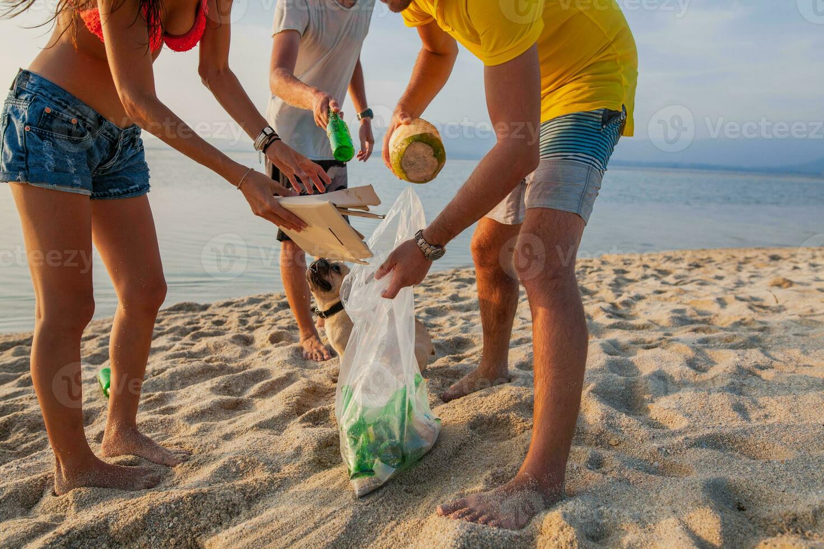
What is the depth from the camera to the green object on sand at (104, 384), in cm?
276.0
